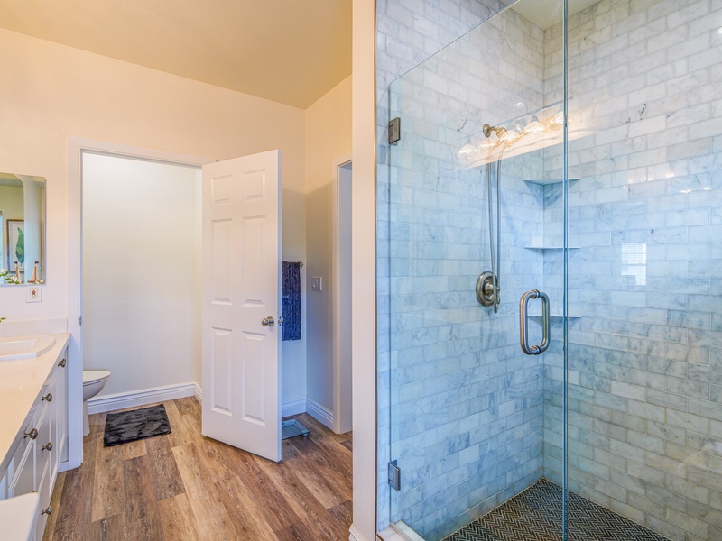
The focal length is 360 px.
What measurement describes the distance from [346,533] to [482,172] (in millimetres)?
1833

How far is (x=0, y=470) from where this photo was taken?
82 centimetres

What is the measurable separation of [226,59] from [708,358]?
3.18 m

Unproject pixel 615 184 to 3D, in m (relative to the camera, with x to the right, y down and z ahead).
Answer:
(1.24, -0.42, 1.76)

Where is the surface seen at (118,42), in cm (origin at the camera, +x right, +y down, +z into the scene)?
(-155, -145, 231)

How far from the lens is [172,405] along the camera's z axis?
3324mm

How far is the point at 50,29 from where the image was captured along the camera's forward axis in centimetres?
218

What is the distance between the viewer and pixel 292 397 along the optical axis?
3.16 meters

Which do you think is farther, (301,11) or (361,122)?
(301,11)

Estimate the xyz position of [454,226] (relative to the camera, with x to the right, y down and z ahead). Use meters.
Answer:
(0.42, -0.20, 1.65)

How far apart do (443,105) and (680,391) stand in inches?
66.2

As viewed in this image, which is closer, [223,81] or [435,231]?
[435,231]

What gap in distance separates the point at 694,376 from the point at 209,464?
2.68 metres

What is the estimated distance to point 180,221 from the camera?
140 inches

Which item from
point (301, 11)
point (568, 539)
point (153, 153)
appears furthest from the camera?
point (153, 153)

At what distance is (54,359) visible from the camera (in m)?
1.75

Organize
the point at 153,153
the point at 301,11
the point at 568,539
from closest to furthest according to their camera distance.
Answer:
the point at 568,539 < the point at 301,11 < the point at 153,153

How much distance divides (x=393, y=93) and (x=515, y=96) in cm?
58

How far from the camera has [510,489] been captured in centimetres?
170

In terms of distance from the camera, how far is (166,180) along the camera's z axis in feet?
11.4

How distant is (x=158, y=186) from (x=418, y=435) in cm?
323

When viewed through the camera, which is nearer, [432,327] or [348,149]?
[432,327]

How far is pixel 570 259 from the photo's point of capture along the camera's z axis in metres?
1.70
